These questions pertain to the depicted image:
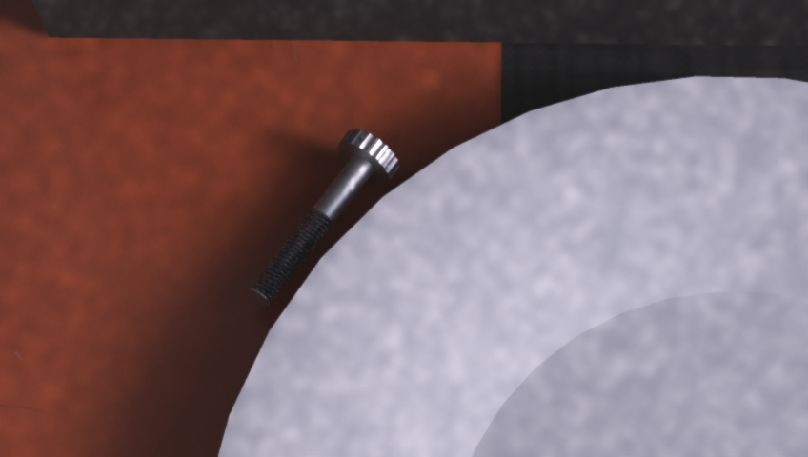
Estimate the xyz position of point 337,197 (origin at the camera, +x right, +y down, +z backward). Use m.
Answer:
(-0.015, -0.007, -0.310)

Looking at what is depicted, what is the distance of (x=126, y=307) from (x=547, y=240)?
0.307 feet

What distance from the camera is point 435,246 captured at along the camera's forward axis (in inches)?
11.84

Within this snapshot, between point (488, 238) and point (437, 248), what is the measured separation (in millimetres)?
11

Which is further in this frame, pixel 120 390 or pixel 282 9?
pixel 282 9

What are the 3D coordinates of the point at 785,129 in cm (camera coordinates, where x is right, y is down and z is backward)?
(8.4, -2.2, -31.1)

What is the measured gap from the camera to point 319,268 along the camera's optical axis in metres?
0.30

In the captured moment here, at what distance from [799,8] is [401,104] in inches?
3.72

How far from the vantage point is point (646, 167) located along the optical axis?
1.015 ft

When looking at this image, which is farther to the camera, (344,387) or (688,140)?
(688,140)

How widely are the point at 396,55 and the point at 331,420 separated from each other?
9.7 cm

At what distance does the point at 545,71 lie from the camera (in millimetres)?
335

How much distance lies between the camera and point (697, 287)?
12.01 inches

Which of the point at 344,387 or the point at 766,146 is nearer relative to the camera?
the point at 344,387

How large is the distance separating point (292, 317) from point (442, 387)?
0.03 meters

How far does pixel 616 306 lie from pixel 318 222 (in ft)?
0.22

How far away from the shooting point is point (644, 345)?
300mm

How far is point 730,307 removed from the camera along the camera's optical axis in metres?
0.30

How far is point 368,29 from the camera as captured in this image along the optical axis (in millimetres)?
335

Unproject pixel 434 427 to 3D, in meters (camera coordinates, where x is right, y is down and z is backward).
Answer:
(0.006, 0.041, -0.289)

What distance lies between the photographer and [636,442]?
0.954ft
